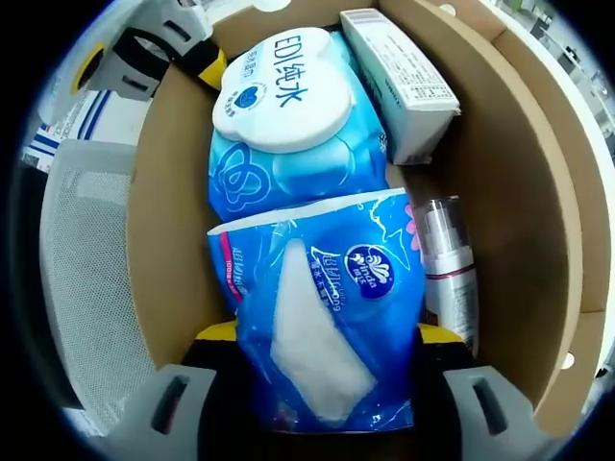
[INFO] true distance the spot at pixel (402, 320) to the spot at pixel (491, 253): 5.4 centimeters
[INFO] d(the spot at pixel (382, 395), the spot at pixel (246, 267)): 8.2 centimeters
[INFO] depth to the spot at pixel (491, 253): 7.0 centimeters
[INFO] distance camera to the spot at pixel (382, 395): 6.5 centimeters
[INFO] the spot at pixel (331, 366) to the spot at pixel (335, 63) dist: 14.0 centimeters
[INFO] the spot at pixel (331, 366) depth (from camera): 7.0 centimeters
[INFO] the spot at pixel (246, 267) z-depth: 8.0 centimeters
